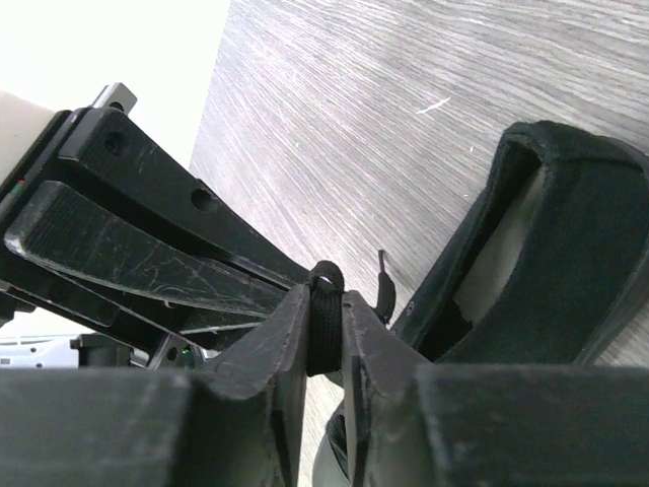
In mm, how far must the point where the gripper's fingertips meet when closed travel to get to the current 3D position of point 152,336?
89

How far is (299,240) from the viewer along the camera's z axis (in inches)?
14.79

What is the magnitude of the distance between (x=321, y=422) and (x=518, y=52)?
0.28 meters

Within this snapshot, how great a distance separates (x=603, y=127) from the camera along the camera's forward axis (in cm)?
17.5

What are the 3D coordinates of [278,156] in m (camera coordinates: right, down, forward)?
(-0.044, -0.083, 0.419)

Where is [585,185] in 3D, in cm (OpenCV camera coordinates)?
(7.5, -1.7, 12.4)

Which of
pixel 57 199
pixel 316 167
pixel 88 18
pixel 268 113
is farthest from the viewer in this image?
pixel 88 18

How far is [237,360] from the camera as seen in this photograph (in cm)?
8.3

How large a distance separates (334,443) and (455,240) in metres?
0.14

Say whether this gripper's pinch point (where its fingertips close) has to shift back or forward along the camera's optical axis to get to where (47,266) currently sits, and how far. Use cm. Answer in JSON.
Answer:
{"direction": "back", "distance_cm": 2.0}

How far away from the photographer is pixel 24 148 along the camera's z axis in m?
0.14

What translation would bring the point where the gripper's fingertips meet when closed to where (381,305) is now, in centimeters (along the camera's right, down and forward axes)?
(3.6, 2.1, 12.3)

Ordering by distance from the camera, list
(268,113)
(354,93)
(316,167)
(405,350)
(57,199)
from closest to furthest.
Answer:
(405,350), (57,199), (354,93), (316,167), (268,113)

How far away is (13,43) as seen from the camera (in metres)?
0.56

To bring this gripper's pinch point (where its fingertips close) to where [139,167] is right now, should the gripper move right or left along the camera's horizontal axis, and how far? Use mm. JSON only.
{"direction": "left", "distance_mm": 60}

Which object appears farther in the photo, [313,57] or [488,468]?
[313,57]

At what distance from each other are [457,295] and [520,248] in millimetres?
35

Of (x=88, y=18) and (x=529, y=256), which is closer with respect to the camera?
(x=529, y=256)

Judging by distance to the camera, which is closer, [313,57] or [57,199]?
[57,199]

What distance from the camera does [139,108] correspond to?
666 millimetres

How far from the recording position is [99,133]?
138mm

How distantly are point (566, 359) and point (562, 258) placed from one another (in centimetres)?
4.2

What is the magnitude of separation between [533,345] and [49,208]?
162mm

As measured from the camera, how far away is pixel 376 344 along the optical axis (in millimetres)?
92

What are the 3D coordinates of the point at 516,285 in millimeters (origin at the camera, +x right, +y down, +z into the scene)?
(63, 14, 141)

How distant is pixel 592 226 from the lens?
131 mm

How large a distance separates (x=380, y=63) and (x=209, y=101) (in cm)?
36.5
